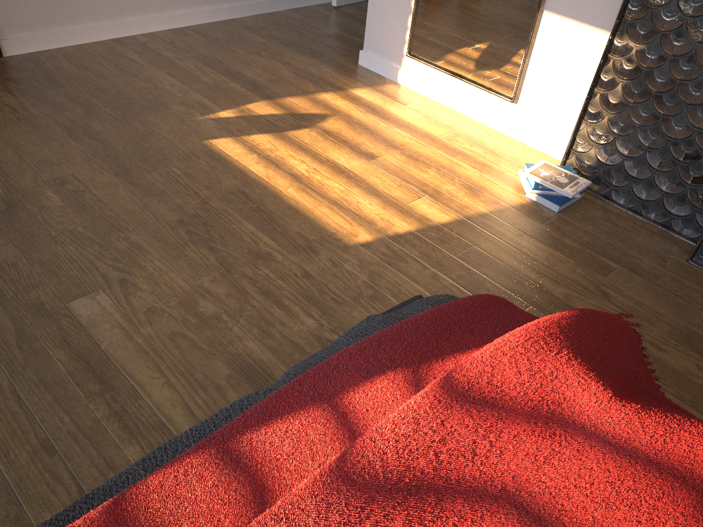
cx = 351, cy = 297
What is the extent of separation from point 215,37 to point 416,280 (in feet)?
7.76

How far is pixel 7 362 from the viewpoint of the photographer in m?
1.59

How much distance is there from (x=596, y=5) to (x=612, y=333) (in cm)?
180

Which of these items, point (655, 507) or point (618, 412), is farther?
point (618, 412)

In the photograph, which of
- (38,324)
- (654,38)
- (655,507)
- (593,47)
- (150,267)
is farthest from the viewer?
(593,47)

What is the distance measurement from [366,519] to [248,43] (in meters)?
3.40

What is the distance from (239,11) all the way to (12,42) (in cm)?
138

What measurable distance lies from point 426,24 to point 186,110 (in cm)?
125

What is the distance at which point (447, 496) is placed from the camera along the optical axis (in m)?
0.74

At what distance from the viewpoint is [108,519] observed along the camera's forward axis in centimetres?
78

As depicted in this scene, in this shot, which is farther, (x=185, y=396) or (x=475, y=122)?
(x=475, y=122)

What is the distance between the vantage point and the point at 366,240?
216 cm

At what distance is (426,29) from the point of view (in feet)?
9.91

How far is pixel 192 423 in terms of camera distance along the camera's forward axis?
59.2 inches

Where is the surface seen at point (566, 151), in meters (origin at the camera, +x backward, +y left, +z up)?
(-2.58, -0.91, 0.62)

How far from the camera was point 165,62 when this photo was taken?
3214 mm

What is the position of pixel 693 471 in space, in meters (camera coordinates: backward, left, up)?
(-0.85, -0.48, -0.24)

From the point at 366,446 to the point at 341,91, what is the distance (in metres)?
2.71

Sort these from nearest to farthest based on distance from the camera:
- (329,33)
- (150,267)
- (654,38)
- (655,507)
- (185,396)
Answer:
(655,507)
(185,396)
(150,267)
(654,38)
(329,33)

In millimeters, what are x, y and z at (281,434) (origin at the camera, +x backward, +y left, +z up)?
(-882, 102, -200)

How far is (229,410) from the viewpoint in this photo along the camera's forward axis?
3.41ft

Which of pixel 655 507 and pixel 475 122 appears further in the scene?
pixel 475 122

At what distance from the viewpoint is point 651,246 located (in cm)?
231
